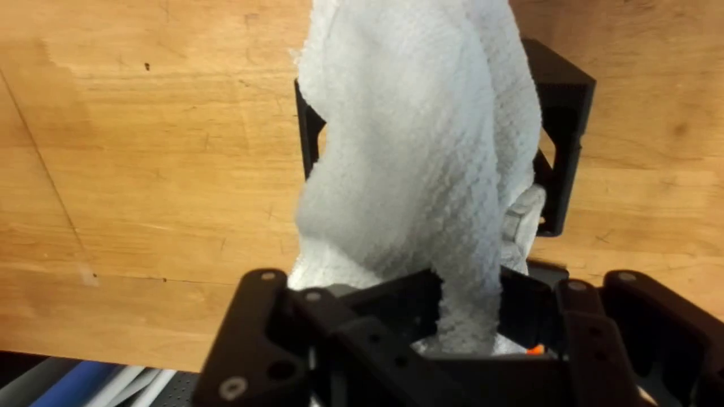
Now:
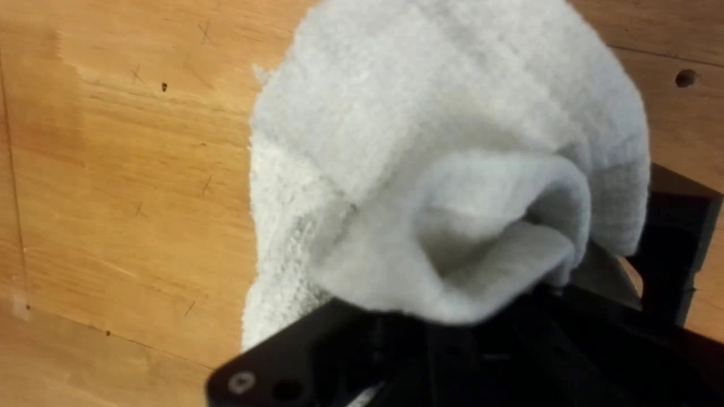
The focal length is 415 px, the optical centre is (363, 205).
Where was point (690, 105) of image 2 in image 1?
out of view
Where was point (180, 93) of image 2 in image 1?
[162, 68]
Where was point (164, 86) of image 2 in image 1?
[147, 65]
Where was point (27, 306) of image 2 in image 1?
[94, 275]
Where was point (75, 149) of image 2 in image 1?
[90, 137]
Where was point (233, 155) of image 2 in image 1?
[221, 111]
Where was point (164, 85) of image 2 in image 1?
[146, 64]
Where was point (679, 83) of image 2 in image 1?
out of view
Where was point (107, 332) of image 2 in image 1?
[164, 279]
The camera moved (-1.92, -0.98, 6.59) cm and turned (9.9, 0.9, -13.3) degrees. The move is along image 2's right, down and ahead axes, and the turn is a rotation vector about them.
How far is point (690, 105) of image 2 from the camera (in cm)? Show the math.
Same point in image 1: out of view, so can't triangulate
Estimated depth ≈ 22.5 cm
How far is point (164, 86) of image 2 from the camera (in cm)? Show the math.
Same point in image 1: (147, 65)
Lens distortion: small
Corrected for the turn = (147, 65) rotated by (-9.9, -0.9, 13.3) degrees = (178, 96)
Shift in x = 178 − 164 = 14 px
Pixels from centre = 178 − 363 = -185 px
Depth = (focal length × move right − pixels from centre × move ahead) ÷ shift = (415 × (-1.92) − (-185) × 6.59) ÷ 14 = (-796.8 − (-1219.15)) ÷ 14 = 422.35 ÷ 14 = 30.2 cm
